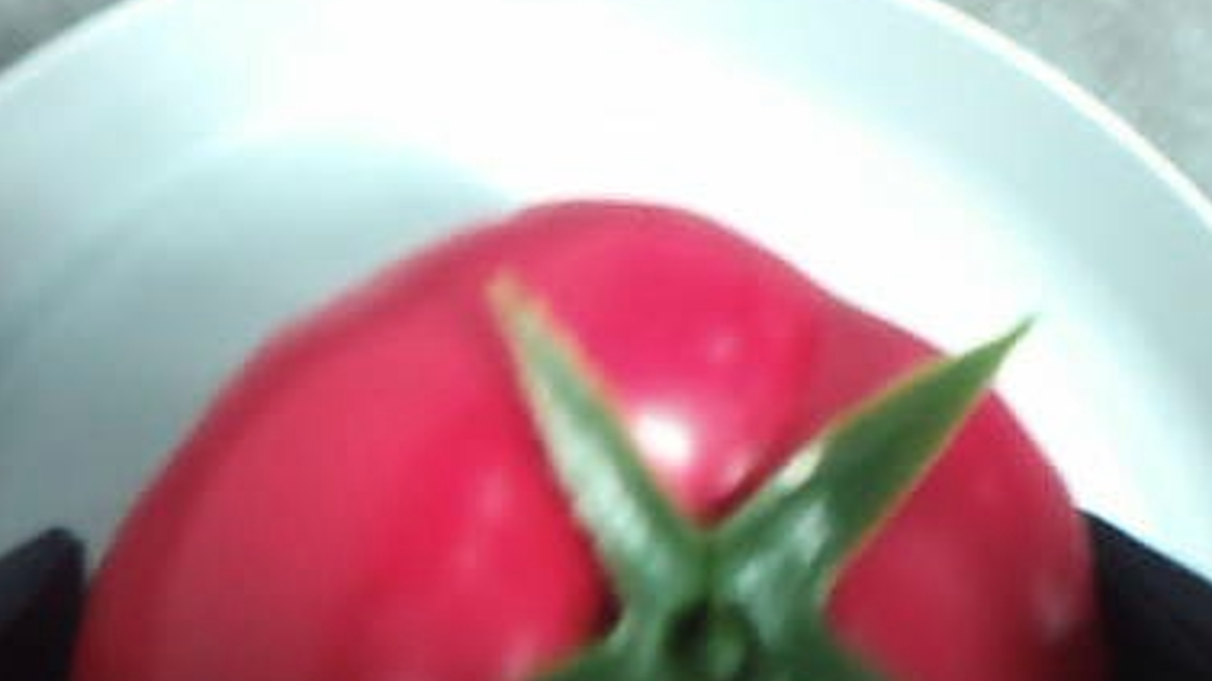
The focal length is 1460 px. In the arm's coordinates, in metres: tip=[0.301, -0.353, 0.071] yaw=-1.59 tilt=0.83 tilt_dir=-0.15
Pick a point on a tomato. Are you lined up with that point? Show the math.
Tomato: pixel (355, 563)
Spot straight below the gripper: (588, 560)
Offset right in the image ≈ -0.019 m
Offset up in the image ≈ -0.007 m
Image right, in the arm's axes = (cos(yaw), sin(yaw)) = (cos(-1.59), sin(-1.59)) = (-0.019, -1.000)
Image up, in the arm's axes = (-sin(yaw), cos(yaw)) = (1.000, -0.019)
Move = offset right × image right + offset up × image up = -0.019 × (-0.019, -1.000) + (-0.007) × (1.000, -0.019) = (-0.007, 0.019) m
New position = tip + move = (0.301, -0.353) + (-0.007, 0.019) = (0.294, -0.334) m
Distance to move = √((-0.007)² + 0.019²) = 0.02025 m
Lined up (within 0.02 m)? 0.02025 ≥ 0.02, so no
